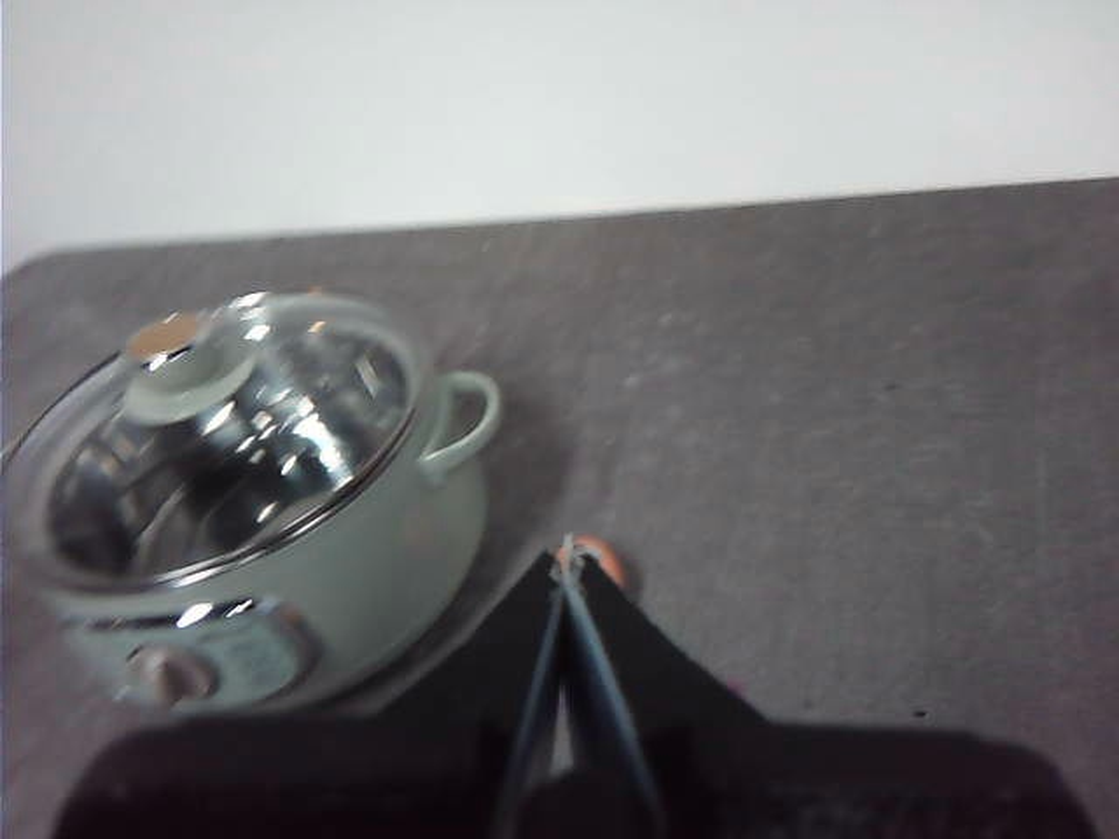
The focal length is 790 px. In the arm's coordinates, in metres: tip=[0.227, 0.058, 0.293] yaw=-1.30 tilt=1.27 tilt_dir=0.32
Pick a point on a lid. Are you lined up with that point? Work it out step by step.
Lid: at (238, 418)
Spot straight below the gripper: below the image
Offset right in the image: about -0.239 m
Offset up in the image: about 0.299 m
Image right, in the arm's axes = (cos(yaw), sin(yaw)) = (cos(-1.30), sin(-1.30)) = (0.267, -0.964)
Image up, in the arm's axes = (-sin(yaw), cos(yaw)) = (0.964, 0.267)
Move = offset right * image right + offset up * image up = -0.239 * (0.267, -0.964) + 0.299 * (0.964, 0.267) = (0.224, 0.310) m
Target = tip + move = (0.227, 0.058) + (0.224, 0.310) = (0.451, 0.368) m
Distance to move = sqrt(0.224^2 + 0.310^2) = 0.382 m
Lined up (within 0.02 m)? 0.382 >= 0.02, so no
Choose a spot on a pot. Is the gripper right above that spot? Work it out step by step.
Pot: at (250, 502)
Spot straight below the gripper: below the image
Offset right in the image: about -0.248 m
Offset up in the image: about 0.282 m
Image right, in the arm's axes = (cos(yaw), sin(yaw)) = (cos(-1.30), sin(-1.30)) = (0.267, -0.964)
Image up, in the arm's axes = (-sin(yaw), cos(yaw)) = (0.964, 0.267)
Move = offset right * image right + offset up * image up = -0.248 * (0.267, -0.964) + 0.282 * (0.964, 0.267) = (0.206, 0.314) m
Target = tip + move = (0.227, 0.058) + (0.206, 0.314) = (0.433, 0.372) m
Distance to move = sqrt(0.206^2 + 0.314^2) = 0.376 m
Lined up (within 0.02 m)? 0.376 >= 0.02, so no
